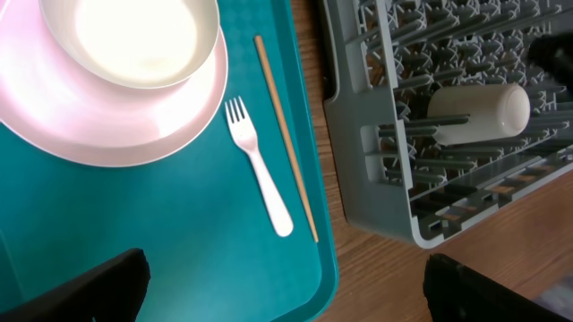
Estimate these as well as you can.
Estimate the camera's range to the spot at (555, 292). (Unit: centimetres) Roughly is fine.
around 78 centimetres
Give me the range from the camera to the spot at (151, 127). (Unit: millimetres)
around 264 millimetres
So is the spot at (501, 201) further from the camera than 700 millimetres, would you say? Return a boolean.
false
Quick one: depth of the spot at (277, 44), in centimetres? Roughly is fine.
around 31 centimetres
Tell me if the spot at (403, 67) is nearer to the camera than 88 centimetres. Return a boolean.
true
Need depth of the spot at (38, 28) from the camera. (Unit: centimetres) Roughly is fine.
around 23 centimetres
